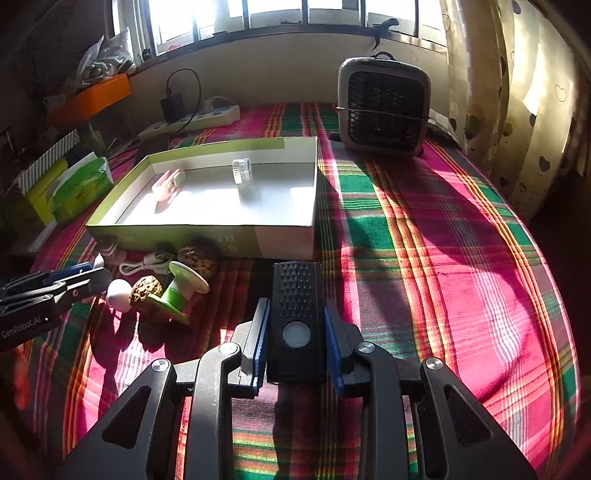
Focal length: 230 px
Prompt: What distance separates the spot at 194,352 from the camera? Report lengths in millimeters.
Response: Around 126 millimeters.

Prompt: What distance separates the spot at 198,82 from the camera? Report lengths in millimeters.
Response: Around 434 millimeters.

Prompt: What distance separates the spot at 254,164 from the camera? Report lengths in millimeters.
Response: Around 265 millimeters.

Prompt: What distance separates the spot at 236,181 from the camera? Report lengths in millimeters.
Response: Around 230 millimeters.

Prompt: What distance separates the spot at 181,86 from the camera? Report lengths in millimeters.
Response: Around 436 millimeters.

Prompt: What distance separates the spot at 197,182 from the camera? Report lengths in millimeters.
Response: Around 251 millimeters.

